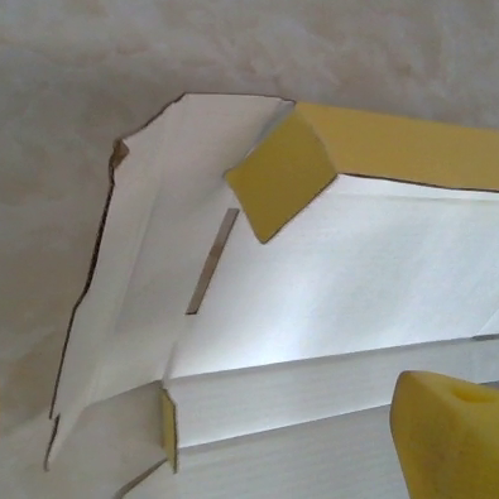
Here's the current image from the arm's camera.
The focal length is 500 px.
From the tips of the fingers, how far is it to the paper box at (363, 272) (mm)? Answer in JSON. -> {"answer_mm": 133}
